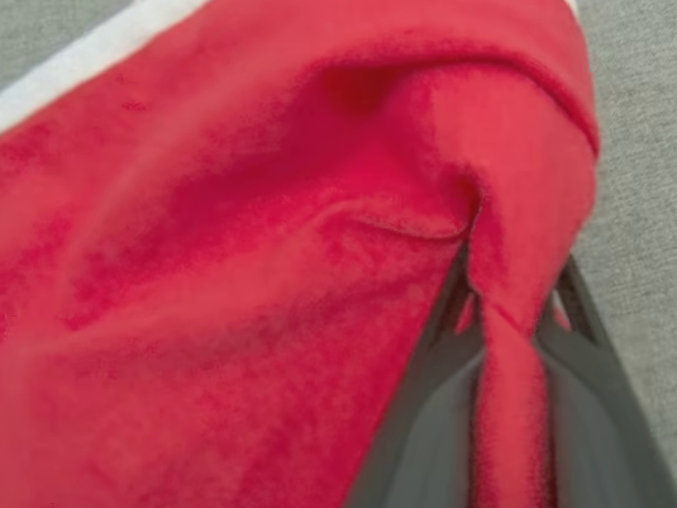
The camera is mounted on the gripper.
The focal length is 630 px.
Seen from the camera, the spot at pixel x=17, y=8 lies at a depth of 23.4 cm.
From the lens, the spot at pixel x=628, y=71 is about 17.5 cm away.
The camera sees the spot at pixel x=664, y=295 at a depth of 15.1 cm.
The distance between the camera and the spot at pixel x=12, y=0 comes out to 23.5 cm.
